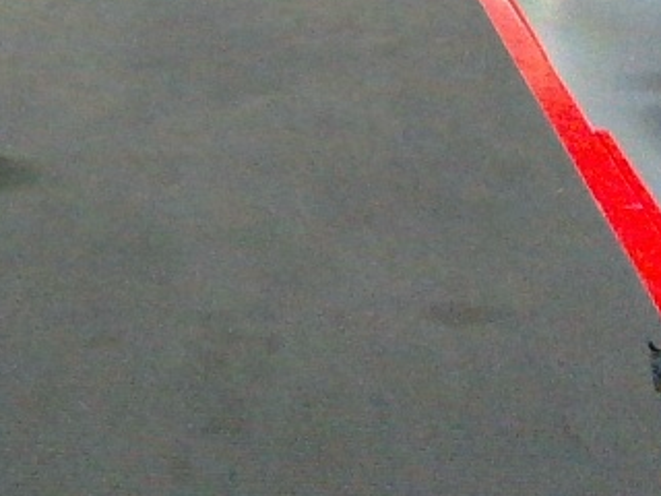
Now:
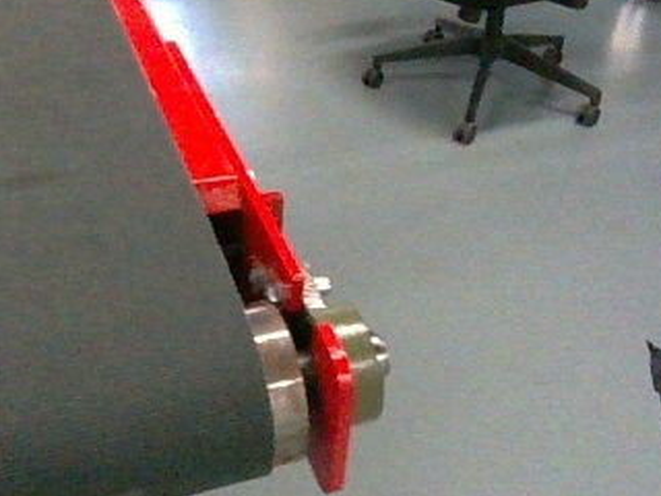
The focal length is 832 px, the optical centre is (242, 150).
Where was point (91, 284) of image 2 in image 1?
out of view
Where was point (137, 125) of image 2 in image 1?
[585, 251]
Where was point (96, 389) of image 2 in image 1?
out of view
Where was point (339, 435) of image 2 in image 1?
out of view
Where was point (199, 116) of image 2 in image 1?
out of view
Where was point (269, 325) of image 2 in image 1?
out of view
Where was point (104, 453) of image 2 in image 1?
out of view
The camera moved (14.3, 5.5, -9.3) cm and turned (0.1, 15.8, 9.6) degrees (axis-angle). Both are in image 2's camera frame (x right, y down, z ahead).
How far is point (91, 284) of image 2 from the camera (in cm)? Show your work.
Match in image 1: out of view, so can't triangulate
Estimated depth ≈ 44.7 cm
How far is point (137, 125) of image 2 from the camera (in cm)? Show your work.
Match in image 1: (585, 251)
Lens distortion: small
Without the rotation = (585, 251) rotated by (-0.1, -15.8, -9.6) degrees = (350, 209)
Shift in x = 350 − 137 = 213 px
Pixels from centre = 350 − 242 = 108 px
Depth = (focal length × move right − pixels from centre × move ahead) ÷ shift = (832 × 14.3 − 108 × (-9.3)) ÷ 213 = (11897.6 − (-1004.4)) ÷ 213 = 12902 ÷ 213 = 60.6 cm
